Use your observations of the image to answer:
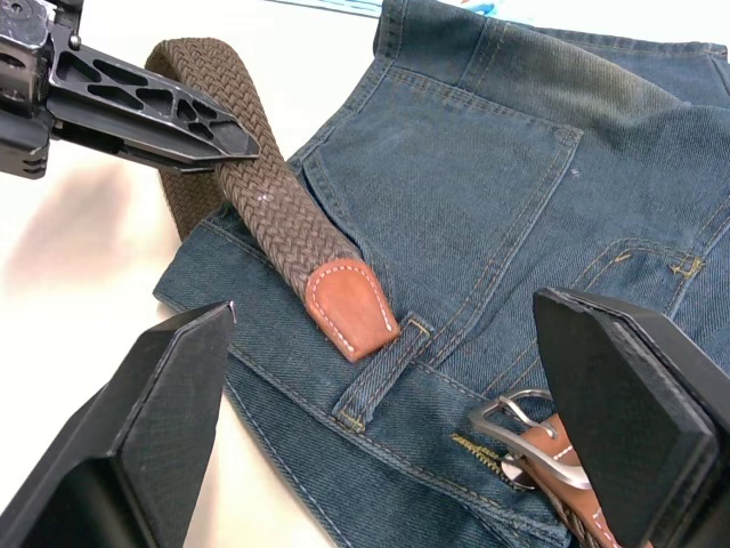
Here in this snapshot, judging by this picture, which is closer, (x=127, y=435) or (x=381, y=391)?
(x=127, y=435)

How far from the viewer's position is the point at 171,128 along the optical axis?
0.17 m

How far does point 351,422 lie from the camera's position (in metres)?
0.15

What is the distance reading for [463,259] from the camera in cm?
19.5

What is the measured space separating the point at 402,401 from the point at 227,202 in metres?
0.12

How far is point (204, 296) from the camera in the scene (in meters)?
0.19

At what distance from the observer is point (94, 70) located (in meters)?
0.16

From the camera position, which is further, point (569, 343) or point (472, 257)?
point (472, 257)

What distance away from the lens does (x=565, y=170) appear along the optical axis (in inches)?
8.87

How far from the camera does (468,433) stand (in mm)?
149

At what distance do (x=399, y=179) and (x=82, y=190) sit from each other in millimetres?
183

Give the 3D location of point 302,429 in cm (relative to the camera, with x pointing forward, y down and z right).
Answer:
(15.5, 5.6, -2.1)

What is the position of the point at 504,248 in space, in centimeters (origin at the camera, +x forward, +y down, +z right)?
(19.8, -1.0, 6.2)

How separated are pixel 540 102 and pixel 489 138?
0.144 ft

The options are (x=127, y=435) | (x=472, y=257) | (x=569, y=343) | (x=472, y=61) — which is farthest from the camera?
(x=472, y=61)

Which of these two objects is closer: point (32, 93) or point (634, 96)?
point (32, 93)

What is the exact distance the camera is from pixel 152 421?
0.06 m

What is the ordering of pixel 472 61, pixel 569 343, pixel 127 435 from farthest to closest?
pixel 472 61 > pixel 569 343 > pixel 127 435

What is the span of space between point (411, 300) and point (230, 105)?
119 millimetres

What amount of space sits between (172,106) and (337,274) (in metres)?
0.09

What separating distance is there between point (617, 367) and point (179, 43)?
0.717 ft

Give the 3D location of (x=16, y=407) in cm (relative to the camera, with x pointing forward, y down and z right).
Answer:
(17.8, 5.6, -14.1)

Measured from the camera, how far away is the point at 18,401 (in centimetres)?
18.0
